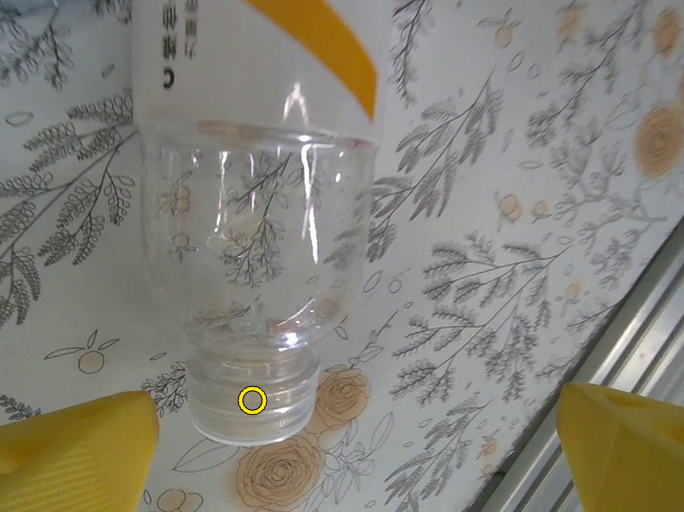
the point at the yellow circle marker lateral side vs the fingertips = left
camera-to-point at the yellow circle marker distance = 11 cm
